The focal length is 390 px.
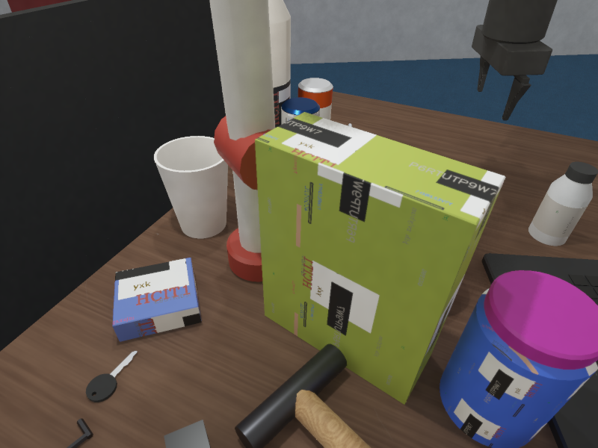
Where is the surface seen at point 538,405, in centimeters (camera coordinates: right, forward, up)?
(16.5, 27.1, -12.5)

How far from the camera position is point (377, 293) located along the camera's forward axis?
0.971ft

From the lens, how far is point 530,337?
25.0 centimetres

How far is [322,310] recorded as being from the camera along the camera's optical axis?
352mm

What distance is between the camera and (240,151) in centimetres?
35.3

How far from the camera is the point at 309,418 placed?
1.044 ft

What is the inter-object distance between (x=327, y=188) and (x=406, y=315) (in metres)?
0.111

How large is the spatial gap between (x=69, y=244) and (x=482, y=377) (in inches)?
28.75

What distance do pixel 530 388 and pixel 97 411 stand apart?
343 mm

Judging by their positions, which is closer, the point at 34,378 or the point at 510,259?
the point at 34,378

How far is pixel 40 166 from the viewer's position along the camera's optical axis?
0.645 meters

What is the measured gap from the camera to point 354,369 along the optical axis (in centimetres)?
37.1

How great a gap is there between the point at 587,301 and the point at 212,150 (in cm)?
41.8

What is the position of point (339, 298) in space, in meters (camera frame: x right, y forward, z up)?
(0.034, 0.327, -0.062)

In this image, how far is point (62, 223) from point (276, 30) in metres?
0.522

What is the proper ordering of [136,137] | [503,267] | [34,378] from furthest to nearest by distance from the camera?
[136,137]
[503,267]
[34,378]

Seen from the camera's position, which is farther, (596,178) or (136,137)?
(136,137)

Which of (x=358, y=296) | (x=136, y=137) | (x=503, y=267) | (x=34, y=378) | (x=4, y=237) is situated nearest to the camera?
(x=358, y=296)

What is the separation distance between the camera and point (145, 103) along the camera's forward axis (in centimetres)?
81.2

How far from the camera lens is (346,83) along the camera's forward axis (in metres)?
2.785

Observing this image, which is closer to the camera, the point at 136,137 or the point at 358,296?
the point at 358,296

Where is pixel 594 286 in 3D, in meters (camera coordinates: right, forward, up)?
(0.339, 0.450, -0.072)

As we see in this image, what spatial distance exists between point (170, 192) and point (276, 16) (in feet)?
0.813
